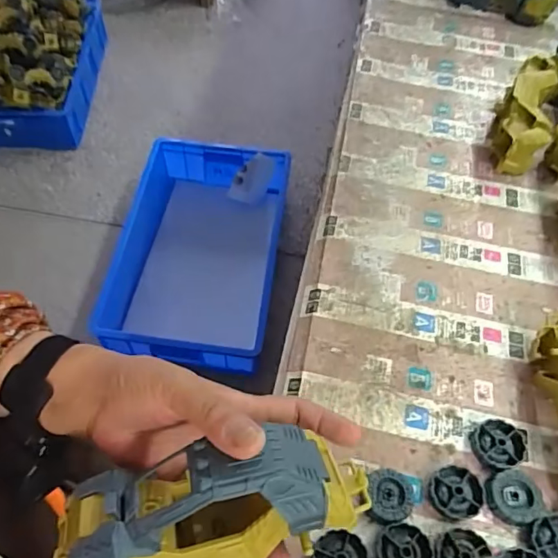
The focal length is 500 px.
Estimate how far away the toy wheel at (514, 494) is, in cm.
37.5
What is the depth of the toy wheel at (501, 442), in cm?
39.7
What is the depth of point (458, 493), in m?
0.37
